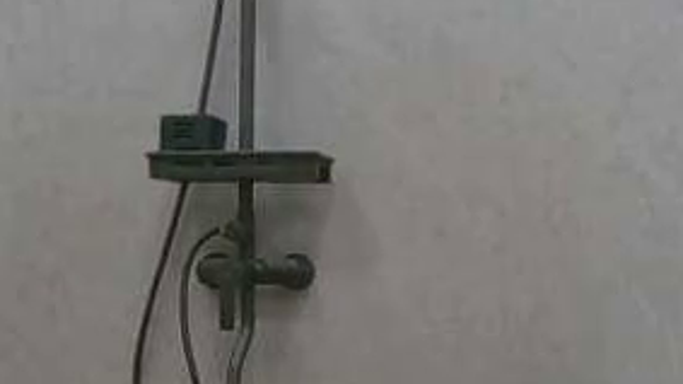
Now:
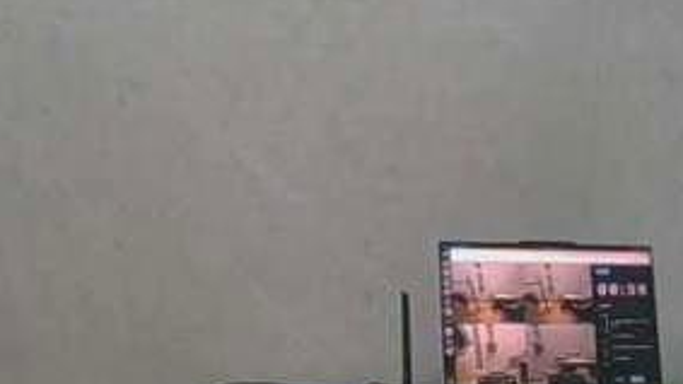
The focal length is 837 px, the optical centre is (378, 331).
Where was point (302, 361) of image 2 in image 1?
out of view
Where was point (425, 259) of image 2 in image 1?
out of view
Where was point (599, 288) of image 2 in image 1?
out of view
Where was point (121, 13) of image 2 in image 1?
[509, 11]
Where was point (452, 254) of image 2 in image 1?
out of view
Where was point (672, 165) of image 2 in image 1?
out of view
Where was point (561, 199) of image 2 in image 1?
out of view
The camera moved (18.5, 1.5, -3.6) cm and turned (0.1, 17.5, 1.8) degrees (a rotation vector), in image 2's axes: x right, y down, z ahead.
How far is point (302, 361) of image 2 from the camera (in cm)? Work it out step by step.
Match in image 1: out of view, so can't triangulate
Depth ~ 128.9 cm
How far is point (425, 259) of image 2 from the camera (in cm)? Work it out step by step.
Match in image 1: out of view, so can't triangulate
Depth ~ 129.7 cm
